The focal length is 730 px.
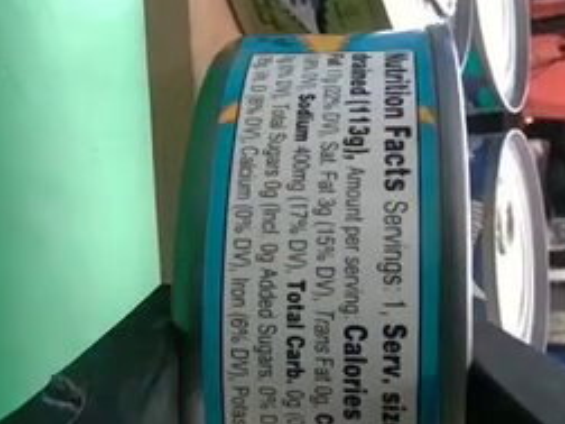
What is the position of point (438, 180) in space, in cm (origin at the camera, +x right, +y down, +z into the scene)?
(1.7, -0.4, 8.4)

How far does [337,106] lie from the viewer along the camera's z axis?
0.090 metres

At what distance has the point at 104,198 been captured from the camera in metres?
0.331

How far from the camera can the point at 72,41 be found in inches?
12.54

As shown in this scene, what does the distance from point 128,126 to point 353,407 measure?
0.288m

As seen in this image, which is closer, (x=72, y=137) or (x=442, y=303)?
(x=442, y=303)

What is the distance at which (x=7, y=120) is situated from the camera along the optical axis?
0.284 metres

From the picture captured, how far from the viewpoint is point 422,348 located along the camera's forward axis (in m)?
0.081

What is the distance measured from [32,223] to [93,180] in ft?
0.137

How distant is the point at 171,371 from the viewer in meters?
0.082

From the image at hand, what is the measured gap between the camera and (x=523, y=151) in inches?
9.97

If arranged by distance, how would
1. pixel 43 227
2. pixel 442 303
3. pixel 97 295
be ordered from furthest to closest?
pixel 97 295 → pixel 43 227 → pixel 442 303

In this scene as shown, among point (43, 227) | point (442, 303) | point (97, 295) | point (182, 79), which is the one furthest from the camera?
point (97, 295)

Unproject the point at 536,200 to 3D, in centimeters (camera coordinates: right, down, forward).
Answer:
(9.5, -0.4, 28.0)

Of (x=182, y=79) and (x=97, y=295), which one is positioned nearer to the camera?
(x=182, y=79)

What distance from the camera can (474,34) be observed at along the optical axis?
21.3cm

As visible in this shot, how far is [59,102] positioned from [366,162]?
0.825 ft

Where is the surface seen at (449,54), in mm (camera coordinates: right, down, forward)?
(21, -20, 95)

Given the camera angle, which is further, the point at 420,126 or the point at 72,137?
the point at 72,137

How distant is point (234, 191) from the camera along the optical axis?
0.282 feet

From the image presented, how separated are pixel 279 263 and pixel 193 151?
0.061 feet

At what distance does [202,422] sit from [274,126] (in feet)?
0.119
